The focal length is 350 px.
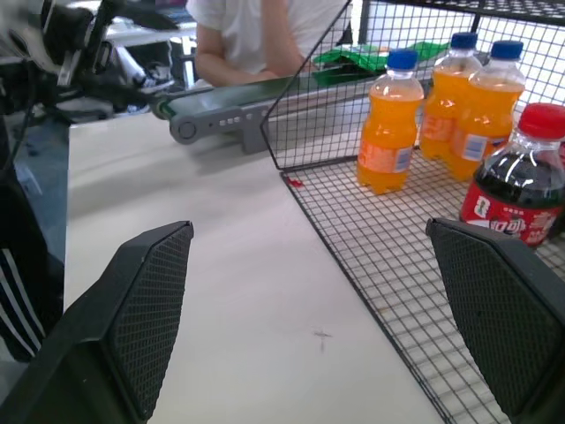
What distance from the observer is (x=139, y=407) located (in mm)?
65

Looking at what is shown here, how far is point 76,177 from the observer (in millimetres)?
480

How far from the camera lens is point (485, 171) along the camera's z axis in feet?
0.88

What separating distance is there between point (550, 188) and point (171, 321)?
0.28m

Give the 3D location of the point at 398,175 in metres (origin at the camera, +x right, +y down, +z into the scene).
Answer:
(0.144, -0.045, 0.413)

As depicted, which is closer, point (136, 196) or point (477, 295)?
point (477, 295)

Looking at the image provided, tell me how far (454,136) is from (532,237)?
8.37 inches

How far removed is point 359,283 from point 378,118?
0.18 m

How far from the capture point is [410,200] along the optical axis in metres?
0.42

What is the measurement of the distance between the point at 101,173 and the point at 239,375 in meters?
0.37

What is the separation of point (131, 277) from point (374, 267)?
299 millimetres

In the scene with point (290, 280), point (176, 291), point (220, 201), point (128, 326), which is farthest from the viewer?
point (220, 201)

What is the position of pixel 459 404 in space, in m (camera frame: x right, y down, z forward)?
(0.125, 0.131, 0.235)

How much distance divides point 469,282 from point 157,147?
0.54 meters

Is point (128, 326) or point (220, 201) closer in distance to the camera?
point (128, 326)

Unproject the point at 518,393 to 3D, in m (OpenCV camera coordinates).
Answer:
(0.046, 0.034, 0.065)

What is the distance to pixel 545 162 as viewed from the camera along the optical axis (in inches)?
9.68

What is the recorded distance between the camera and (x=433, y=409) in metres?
0.23

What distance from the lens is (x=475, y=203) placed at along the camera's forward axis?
27.5cm

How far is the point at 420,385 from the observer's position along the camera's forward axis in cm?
24.4

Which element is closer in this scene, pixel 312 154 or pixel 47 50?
pixel 47 50

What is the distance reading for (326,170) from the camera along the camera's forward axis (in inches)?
18.93

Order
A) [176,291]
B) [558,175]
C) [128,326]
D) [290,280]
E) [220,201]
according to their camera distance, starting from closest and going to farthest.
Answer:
1. [128,326]
2. [176,291]
3. [558,175]
4. [290,280]
5. [220,201]
